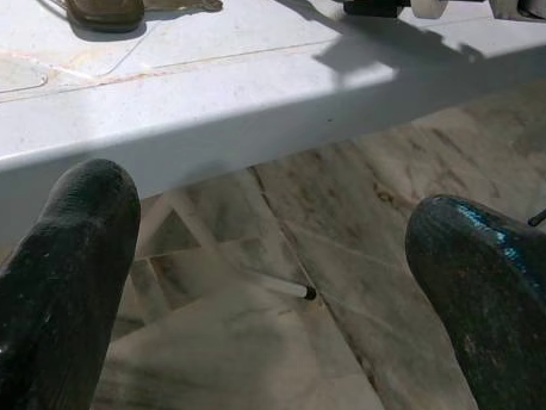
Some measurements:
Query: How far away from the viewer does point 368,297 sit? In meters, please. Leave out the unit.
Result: 1.023
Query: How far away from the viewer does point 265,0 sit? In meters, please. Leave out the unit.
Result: 0.247
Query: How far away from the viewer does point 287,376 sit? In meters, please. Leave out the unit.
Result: 0.895
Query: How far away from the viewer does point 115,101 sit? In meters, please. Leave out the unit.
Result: 0.173
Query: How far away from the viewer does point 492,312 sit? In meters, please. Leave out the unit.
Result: 0.077
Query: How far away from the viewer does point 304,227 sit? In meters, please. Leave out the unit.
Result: 1.077
